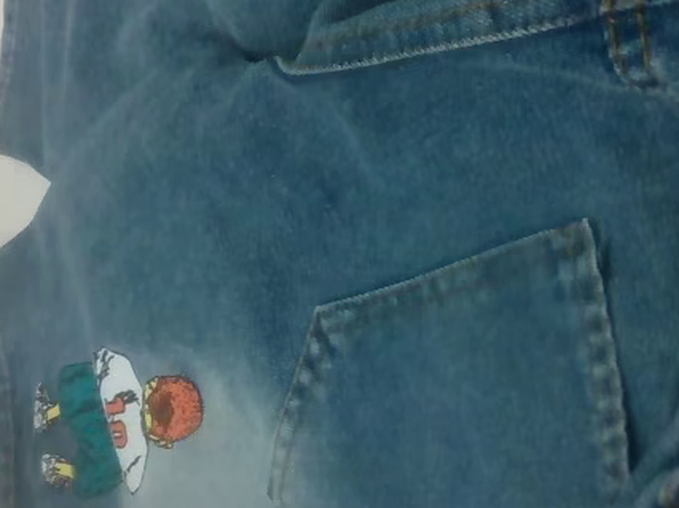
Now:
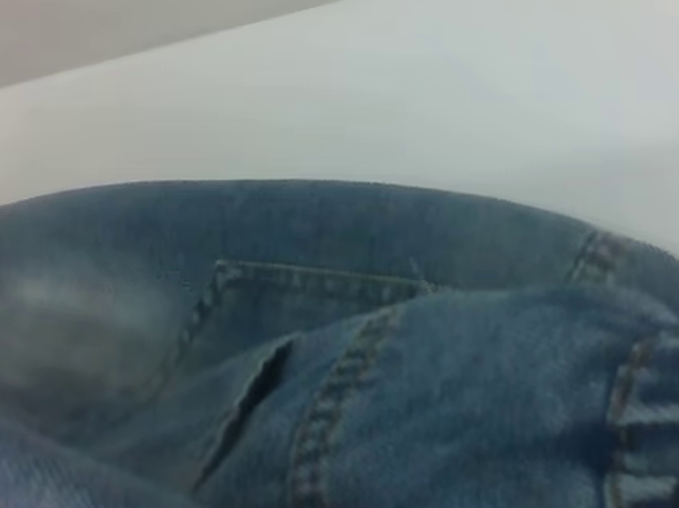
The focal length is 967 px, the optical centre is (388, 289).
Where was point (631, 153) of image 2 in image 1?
out of view
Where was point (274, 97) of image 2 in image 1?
out of view
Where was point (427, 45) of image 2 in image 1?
out of view
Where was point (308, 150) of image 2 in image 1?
out of view
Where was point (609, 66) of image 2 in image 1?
out of view
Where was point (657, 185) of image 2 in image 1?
out of view
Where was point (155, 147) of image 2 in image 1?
out of view
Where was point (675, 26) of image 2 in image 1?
out of view
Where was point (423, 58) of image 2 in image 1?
out of view
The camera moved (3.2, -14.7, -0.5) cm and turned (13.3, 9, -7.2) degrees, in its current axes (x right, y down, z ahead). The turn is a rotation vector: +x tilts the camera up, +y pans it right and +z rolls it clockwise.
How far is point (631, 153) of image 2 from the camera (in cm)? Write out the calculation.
Match in image 1: out of view, so can't triangulate
Depth by eye ~ 28.5 cm
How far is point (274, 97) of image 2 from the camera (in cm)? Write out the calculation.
Match in image 1: out of view, so can't triangulate
Depth by eye ~ 39.0 cm
